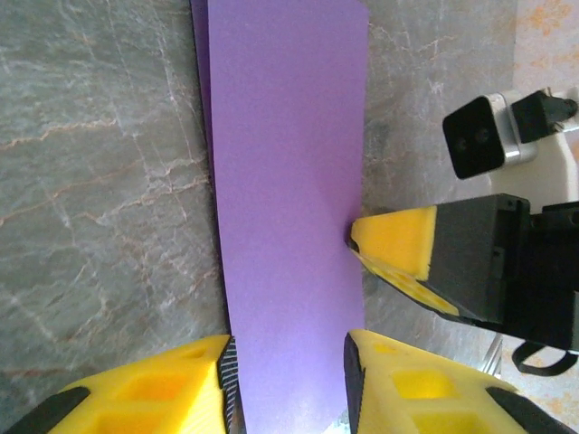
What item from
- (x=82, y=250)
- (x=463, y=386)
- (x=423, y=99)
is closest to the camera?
(x=463, y=386)

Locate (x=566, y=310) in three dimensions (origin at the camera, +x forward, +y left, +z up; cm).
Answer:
(14.3, -11.5, -3.8)

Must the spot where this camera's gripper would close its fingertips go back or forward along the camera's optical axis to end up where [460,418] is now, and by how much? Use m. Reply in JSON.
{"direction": "back", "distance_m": 0.036}

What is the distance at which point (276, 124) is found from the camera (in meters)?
0.133

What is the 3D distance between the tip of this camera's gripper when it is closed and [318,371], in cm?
8.5

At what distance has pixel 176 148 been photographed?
0.101 meters

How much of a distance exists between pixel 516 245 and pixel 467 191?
0.210 meters

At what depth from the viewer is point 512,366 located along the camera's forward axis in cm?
63.3

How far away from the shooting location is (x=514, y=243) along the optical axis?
170mm

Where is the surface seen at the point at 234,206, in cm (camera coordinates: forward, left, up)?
(12.0, 1.7, 0.4)

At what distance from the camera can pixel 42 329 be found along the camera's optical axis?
7.9 centimetres

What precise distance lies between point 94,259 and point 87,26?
0.055 m

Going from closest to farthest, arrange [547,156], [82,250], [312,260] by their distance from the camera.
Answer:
[82,250], [312,260], [547,156]

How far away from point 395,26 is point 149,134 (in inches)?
6.88

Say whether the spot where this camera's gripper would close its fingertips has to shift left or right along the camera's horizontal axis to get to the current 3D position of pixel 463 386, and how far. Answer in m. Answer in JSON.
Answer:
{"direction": "right", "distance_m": 0.031}

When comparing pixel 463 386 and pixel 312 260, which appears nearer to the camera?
pixel 463 386

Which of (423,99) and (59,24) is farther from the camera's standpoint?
(423,99)

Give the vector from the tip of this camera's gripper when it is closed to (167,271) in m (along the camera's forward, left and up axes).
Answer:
(0.008, 0.035, 0.019)

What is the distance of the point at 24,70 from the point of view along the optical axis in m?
0.073

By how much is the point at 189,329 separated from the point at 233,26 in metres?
0.097

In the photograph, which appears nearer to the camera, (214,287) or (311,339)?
(214,287)

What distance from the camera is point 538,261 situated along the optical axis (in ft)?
0.528

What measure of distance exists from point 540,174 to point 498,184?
2.3 centimetres

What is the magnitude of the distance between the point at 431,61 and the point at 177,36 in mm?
215

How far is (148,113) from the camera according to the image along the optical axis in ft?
0.309

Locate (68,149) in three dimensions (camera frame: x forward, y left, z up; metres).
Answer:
(0.080, 0.049, 0.015)

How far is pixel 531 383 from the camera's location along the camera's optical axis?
0.619 metres
